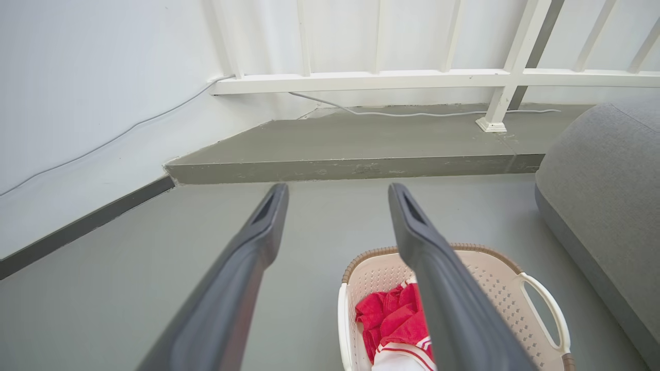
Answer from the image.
am i right that the basket at (x=495, y=278) is further from camera than the spot at pixel (x=439, y=80)
(Y/N) N
Which is nearest the camera out of the white railing at (x=412, y=77) and the spot at pixel (x=505, y=239)? The spot at pixel (x=505, y=239)
I'd like to know the distance between the dark skirting at (x=82, y=226) and the white railing at (x=412, y=77). 38.2 in
Which is the closer of the two, the dark skirting at (x=82, y=226) or the spot at pixel (x=56, y=27)? The spot at pixel (x=56, y=27)
Can you tell if the spot at pixel (x=584, y=77) is more than 12 in away from the camera? (Y/N) Y
I want to know how far the spot at pixel (x=146, y=27) is from the camera. 21.3 in
